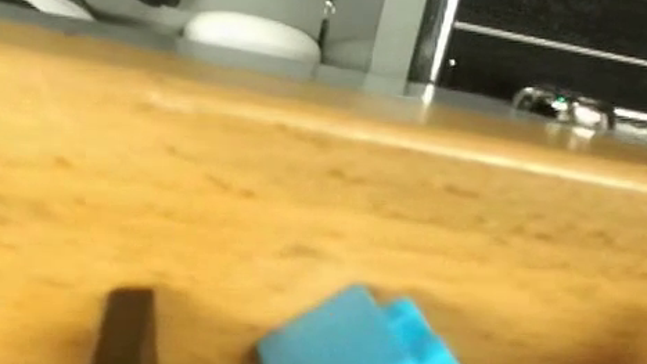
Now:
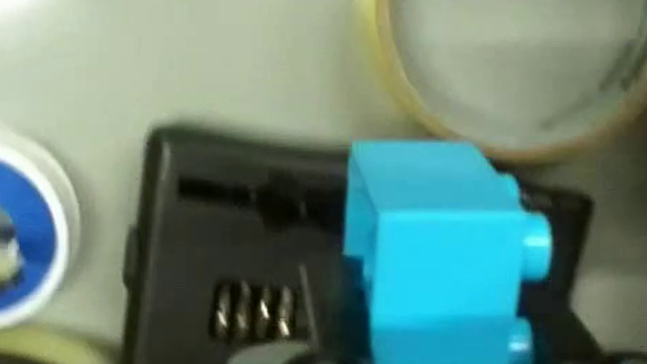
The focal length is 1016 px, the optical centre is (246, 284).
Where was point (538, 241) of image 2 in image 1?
moved
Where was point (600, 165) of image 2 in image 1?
out of view
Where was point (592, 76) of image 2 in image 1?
out of view
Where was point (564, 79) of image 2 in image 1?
out of view
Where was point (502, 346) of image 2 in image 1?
moved
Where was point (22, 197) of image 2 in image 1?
out of view
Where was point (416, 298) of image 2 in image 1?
out of view
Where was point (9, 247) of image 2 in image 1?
out of view
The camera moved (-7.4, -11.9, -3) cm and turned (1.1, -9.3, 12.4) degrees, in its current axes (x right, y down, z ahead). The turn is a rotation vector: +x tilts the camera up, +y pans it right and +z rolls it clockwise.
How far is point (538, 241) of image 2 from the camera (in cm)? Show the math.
Same point in image 1: it moved, so can't triangulate
Depth ≈ 14.5 cm
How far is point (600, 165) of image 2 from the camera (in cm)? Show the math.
Same point in image 1: out of view, so can't triangulate
Depth ≈ 31.7 cm
